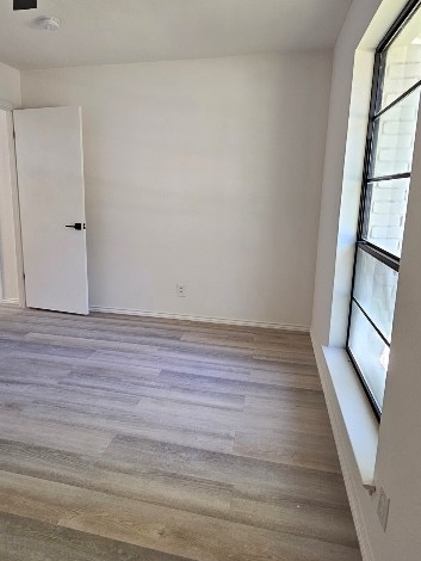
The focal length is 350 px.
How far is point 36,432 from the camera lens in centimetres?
196

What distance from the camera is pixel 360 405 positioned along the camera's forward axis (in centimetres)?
189

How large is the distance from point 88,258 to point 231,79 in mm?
2345

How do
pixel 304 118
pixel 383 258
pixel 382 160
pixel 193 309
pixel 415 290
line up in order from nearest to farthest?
1. pixel 415 290
2. pixel 383 258
3. pixel 382 160
4. pixel 304 118
5. pixel 193 309

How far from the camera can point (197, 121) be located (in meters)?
3.31

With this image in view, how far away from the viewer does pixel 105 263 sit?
3801mm

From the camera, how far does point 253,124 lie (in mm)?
3249

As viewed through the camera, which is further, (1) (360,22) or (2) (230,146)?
(2) (230,146)

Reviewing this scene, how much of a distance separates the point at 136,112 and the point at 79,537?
3.34 meters

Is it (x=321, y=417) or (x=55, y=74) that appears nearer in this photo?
(x=321, y=417)

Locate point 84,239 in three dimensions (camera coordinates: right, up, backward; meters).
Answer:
(-1.35, 0.45, -3.58)

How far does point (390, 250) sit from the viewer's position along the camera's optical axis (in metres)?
1.79

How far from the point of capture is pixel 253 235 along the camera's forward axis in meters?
3.49

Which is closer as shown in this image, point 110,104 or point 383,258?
point 383,258

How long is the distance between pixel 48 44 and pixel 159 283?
95.2 inches

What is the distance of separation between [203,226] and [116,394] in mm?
1851

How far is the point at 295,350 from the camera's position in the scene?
3197 mm

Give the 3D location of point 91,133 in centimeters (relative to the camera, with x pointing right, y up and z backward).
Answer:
(-126, 156, -348)

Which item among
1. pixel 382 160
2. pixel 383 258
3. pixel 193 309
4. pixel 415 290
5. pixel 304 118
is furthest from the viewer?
pixel 193 309

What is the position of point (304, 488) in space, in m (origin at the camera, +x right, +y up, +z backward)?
(0.42, -0.95, -1.74)

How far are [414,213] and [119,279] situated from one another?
125 inches

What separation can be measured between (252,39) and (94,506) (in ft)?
10.9

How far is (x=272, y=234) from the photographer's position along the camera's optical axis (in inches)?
137
